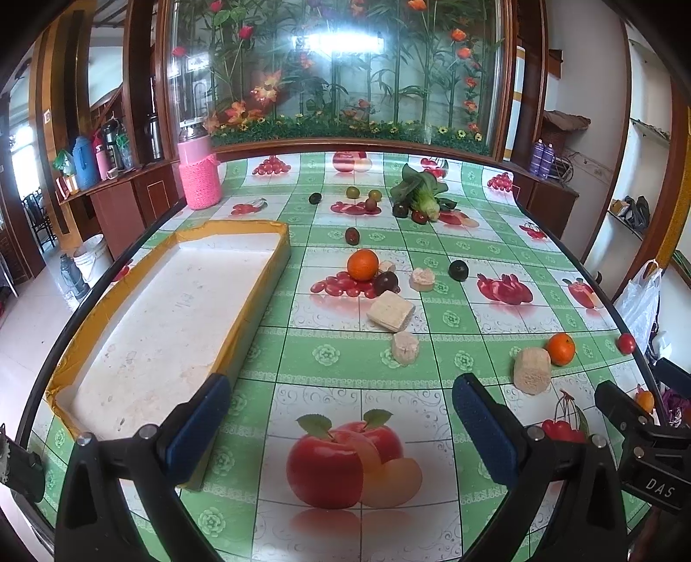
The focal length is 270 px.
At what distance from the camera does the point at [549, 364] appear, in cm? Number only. 17.4
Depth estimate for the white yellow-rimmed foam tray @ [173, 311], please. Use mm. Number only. 250
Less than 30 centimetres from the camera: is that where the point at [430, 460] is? Yes.
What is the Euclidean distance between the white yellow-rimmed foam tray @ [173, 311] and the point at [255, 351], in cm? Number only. 11.6
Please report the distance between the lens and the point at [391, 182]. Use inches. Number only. 21.6
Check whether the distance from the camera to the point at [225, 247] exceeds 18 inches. No.
